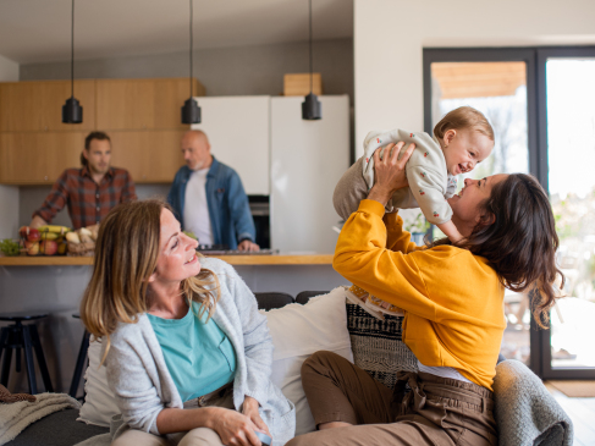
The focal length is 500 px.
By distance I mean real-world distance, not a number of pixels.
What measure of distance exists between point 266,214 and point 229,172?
2.97 feet

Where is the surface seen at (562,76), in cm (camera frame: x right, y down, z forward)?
(203, -112, 378)

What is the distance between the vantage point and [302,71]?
507 centimetres

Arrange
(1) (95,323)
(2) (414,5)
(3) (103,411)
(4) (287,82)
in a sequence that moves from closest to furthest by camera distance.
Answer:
(1) (95,323), (3) (103,411), (2) (414,5), (4) (287,82)

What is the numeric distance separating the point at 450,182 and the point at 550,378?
291cm

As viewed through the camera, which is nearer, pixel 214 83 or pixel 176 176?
pixel 176 176

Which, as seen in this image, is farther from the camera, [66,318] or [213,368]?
[66,318]

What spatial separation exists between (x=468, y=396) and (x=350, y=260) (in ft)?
1.50

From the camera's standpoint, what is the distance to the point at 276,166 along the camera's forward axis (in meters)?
4.54

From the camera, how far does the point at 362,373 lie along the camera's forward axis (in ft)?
5.21

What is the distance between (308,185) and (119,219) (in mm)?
3267

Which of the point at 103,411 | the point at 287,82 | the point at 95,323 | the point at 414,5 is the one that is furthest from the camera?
the point at 287,82

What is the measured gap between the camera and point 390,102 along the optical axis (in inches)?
145

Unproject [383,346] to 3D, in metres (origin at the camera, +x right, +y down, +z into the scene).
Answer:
(0.28, 0.41, 1.65)

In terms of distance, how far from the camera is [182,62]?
5.17 meters

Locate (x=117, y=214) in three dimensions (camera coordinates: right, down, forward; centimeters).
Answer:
(-46, -2, 131)

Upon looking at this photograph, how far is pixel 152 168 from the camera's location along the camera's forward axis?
4.76 meters

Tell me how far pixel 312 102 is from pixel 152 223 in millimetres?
2327

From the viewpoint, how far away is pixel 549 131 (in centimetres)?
378

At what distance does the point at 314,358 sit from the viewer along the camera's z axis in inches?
61.8

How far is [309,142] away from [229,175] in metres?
1.00

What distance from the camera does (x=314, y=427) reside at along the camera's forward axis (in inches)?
65.1

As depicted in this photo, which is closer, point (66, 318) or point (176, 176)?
point (66, 318)
